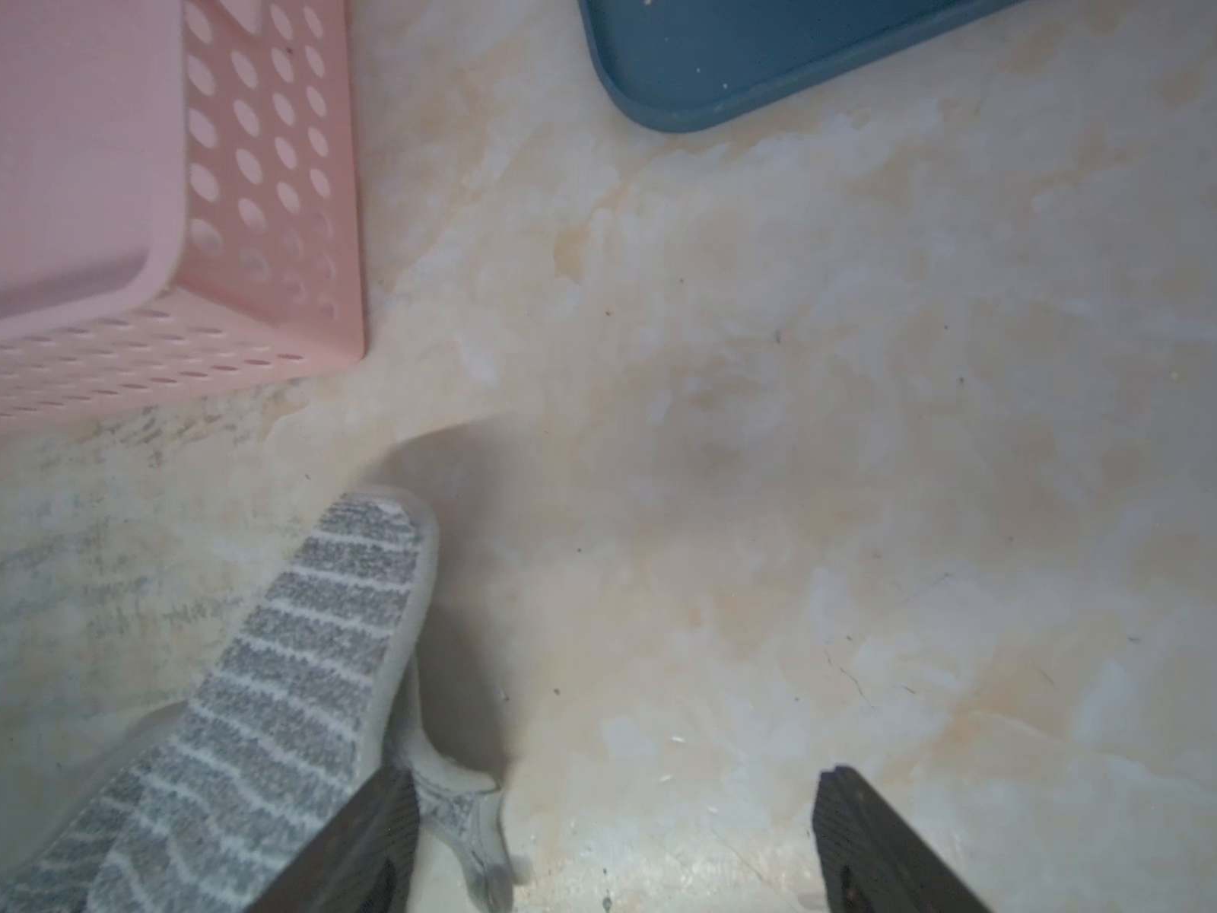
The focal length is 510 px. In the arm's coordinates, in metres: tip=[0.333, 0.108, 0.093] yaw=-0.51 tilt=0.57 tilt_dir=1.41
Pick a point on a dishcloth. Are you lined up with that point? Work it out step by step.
Dishcloth: pixel (288, 688)
Going straight down, the gripper lands at: (687, 651)
Gap right in the picture ≈ -0.123 m
Gap up in the picture ≈ -0.010 m
Picture right, in the arm's axes = (cos(yaw), sin(yaw)) = (cos(-0.51), sin(-0.51)) = (0.873, -0.488)
Picture up, in the arm's axes = (-sin(yaw), cos(yaw)) = (0.488, 0.873)
Move = gap right × picture right + gap up × picture up = -0.123 × (0.873, -0.488) + (-0.010) × (0.488, 0.873) = (-0.112, 0.051) m
Goal = tip + move = (0.333, 0.108) + (-0.112, 0.051) = (0.221, 0.159) m
Distance to move = √((-0.112)² + 0.051²) = 0.123 m
Lined up (within 0.02 m)? 0.123 ≥ 0.02, so no
